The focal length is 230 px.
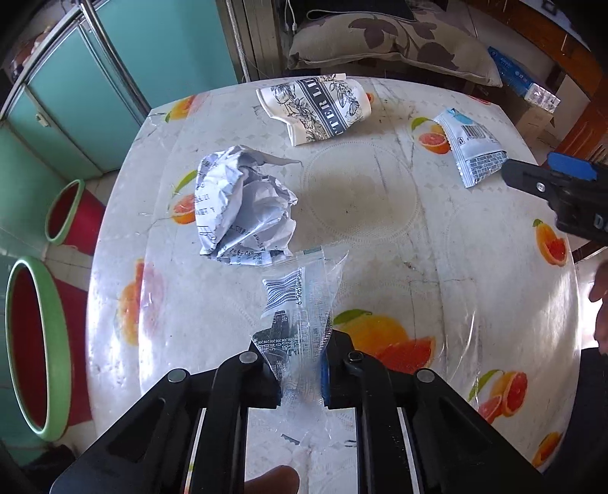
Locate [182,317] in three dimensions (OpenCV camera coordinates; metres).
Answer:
(-0.084, 0.048, 0.147)

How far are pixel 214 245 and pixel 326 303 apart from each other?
75mm

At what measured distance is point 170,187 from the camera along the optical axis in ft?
0.609

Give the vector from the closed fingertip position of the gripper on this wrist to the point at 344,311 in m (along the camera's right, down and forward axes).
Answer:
(0.029, 0.004, 0.011)

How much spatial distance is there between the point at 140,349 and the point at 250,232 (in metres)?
0.132

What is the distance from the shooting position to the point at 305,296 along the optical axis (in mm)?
104

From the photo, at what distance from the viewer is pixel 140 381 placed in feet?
0.426

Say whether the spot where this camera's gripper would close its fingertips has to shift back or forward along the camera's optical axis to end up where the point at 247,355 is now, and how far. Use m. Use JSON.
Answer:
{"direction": "back", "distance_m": 0.050}

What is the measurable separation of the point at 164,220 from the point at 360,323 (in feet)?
0.565

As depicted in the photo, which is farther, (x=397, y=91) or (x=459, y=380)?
(x=397, y=91)

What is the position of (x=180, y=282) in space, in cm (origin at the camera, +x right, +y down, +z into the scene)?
(-8.8, 2.4, 15.6)

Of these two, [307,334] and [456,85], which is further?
[456,85]

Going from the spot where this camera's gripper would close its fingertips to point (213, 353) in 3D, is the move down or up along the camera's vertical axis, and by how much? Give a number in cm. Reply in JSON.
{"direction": "down", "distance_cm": 3.4}

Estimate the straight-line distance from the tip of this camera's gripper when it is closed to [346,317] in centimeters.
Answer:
3.2

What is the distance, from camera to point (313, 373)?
83 millimetres

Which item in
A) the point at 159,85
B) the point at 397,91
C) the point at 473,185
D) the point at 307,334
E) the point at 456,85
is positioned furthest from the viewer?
the point at 456,85

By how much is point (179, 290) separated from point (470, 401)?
0.232 meters

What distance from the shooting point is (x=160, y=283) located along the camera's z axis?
156 mm

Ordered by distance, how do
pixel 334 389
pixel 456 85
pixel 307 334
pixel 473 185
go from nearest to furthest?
pixel 334 389 → pixel 307 334 → pixel 473 185 → pixel 456 85

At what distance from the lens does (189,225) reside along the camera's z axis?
0.170 meters

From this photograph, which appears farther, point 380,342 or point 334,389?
point 380,342

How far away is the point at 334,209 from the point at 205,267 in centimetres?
10.2

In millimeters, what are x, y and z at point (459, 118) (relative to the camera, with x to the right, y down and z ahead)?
(151, -124, 157)

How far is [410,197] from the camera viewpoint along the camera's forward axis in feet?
0.544

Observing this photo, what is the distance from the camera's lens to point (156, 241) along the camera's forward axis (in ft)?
0.552

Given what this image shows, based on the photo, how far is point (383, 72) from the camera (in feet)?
1.407

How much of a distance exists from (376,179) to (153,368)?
0.227 meters
